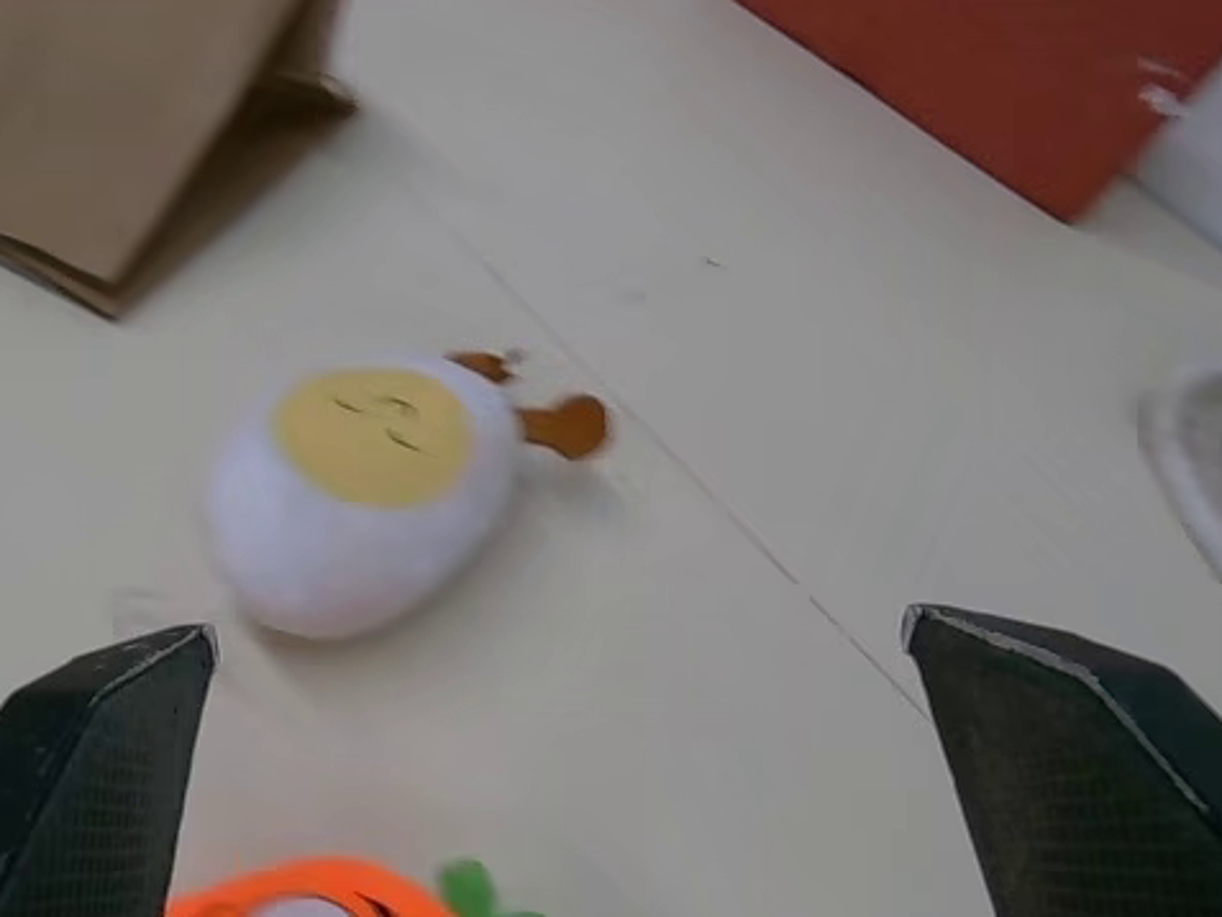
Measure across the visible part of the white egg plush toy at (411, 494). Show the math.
True size: about 6.0 cm
Edge pixels: (308, 377), (469, 560)
Size in the image = sqrt((469 - 308)^2 + (560 - 377)^2) = 244 px
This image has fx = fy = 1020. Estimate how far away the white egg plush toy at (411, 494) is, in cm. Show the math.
Depth = focal length * true size / size in the image = 1020 * 6.0 / 244 = 25.1 cm
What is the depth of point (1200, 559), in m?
0.363
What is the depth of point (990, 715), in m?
0.088
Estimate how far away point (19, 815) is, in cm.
6.4
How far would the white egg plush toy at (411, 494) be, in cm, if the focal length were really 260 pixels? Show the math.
Depth = focal length * true size / size in the image = 260 * 6.0 / 244 = 6.4 cm
